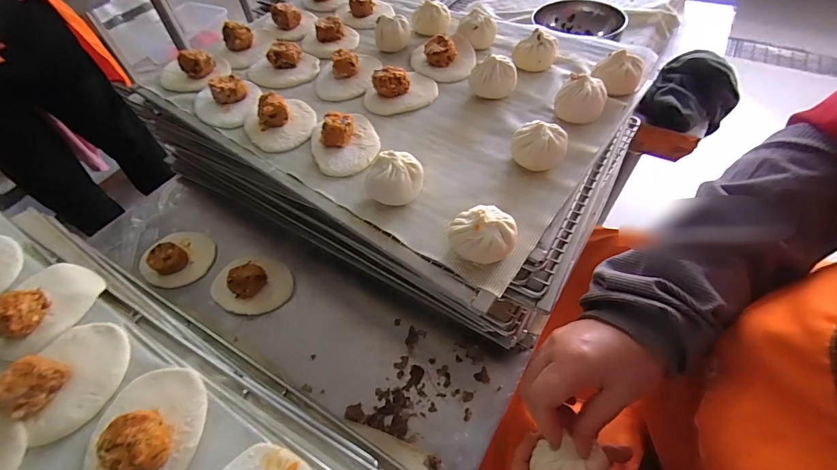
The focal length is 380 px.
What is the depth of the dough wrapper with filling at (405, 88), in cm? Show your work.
Edge pixels: (365, 94), (438, 94)
Real size ≈ 9.4 cm
Size in pixels = 438 − 365 = 73 px
Distance from the camera = focal length × real size ÷ size in pixels = 380 × 9.4 ÷ 73 = 48.9 cm
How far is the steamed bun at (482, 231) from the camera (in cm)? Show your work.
Edge pixels: (447, 234), (518, 234)
Real size ≈ 6.2 cm
Size in pixels = 518 − 447 = 71 px
Distance from the camera = focal length × real size ÷ size in pixels = 380 × 6.2 ÷ 71 = 33.2 cm
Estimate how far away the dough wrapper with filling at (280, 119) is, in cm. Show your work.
Edge pixels: (244, 122), (317, 122)
Real size ≈ 8.9 cm
Size in pixels = 317 − 244 = 73 px
Distance from the camera = focal length × real size ÷ size in pixels = 380 × 8.9 ÷ 73 = 46.3 cm
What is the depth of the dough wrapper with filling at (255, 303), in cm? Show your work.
Edge pixels: (210, 286), (294, 286)
Real size ≈ 10.6 cm
Size in pixels = 294 − 210 = 84 px
Distance from the camera = focal length × real size ÷ size in pixels = 380 × 10.6 ÷ 84 = 48.0 cm
